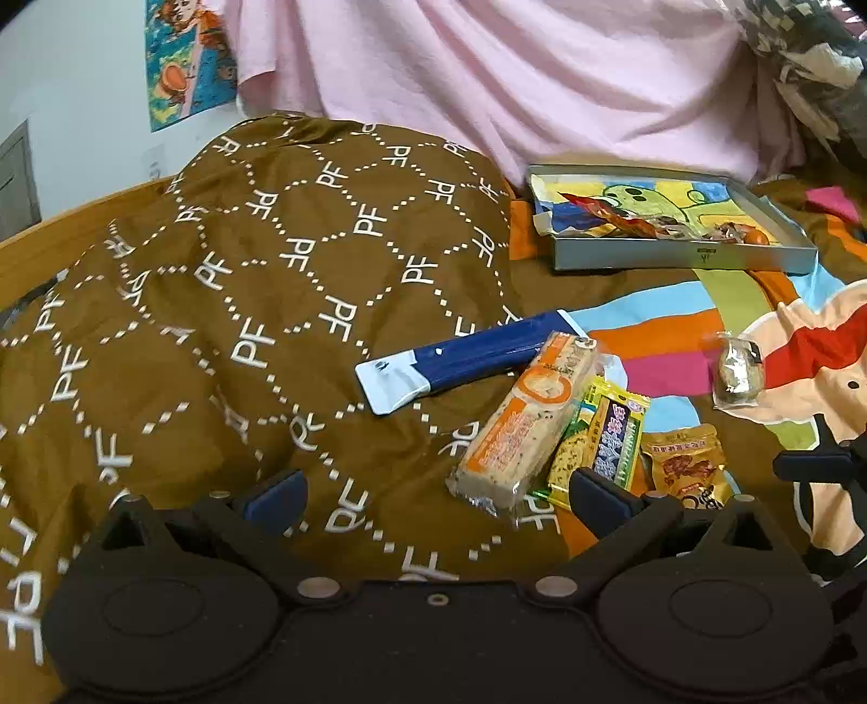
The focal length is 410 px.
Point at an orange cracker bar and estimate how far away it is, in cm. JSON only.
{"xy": [523, 419], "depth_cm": 21.6}
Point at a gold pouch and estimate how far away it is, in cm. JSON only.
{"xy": [685, 468], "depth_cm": 22.6}
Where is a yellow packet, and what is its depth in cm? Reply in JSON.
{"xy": [604, 433], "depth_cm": 23.9}
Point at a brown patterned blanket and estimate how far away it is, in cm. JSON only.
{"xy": [260, 281], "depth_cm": 28.6}
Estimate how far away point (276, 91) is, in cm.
49.7
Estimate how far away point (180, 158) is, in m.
0.57
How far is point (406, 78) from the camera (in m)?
0.46
